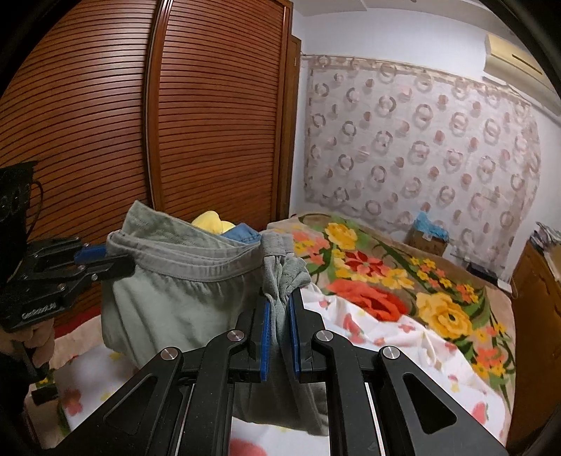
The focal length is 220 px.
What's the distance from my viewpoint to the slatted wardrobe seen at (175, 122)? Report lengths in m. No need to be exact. 0.63
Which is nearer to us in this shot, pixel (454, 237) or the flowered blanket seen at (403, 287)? flowered blanket seen at (403, 287)
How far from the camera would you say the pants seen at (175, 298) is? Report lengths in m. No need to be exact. 0.16
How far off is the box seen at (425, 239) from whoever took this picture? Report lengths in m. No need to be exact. 1.44
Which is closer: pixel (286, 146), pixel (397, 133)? pixel (286, 146)
